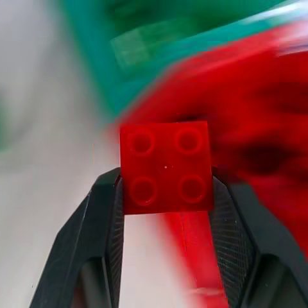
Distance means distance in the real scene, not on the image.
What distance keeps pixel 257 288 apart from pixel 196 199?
32 mm

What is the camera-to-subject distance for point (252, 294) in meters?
0.062

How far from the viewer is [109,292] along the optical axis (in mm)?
64

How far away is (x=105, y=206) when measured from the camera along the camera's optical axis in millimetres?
68

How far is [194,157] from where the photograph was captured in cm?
8.7

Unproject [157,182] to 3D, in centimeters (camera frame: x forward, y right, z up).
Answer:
(8.6, 0.1, -0.9)

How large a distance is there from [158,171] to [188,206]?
1.5 centimetres

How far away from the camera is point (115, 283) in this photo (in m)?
0.068

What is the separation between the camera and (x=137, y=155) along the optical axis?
87 mm

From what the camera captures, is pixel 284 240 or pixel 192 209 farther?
pixel 192 209

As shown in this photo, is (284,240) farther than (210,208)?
No

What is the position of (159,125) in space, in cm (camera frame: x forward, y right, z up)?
(8.8, 0.2, 1.0)

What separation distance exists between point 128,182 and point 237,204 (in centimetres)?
3.7

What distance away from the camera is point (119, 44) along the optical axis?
0.169m

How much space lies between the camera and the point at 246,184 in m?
0.074

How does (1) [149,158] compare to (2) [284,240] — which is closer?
(2) [284,240]

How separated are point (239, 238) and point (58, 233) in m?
0.046
